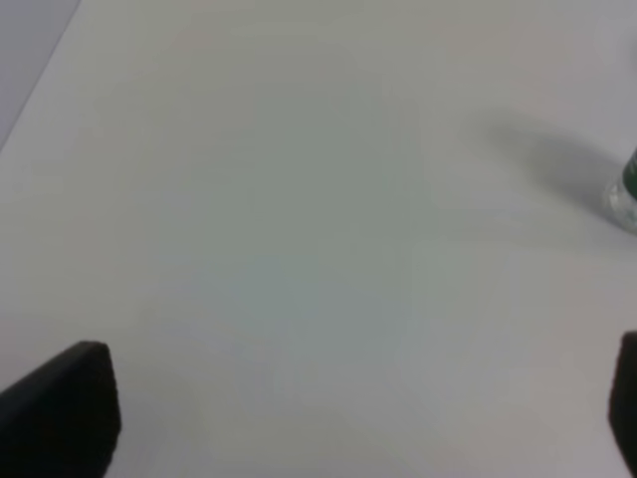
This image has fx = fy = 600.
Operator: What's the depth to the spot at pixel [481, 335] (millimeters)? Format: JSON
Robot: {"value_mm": 336}
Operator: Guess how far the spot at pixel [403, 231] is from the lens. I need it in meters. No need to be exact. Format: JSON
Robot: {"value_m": 0.37}
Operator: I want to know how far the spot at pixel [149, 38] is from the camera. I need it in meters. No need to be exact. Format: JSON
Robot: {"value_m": 0.45}
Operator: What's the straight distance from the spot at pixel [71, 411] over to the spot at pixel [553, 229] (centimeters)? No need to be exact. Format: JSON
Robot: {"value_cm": 33}
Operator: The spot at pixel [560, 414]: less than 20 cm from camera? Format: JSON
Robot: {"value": false}
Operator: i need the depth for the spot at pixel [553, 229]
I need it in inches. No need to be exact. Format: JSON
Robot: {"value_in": 15}
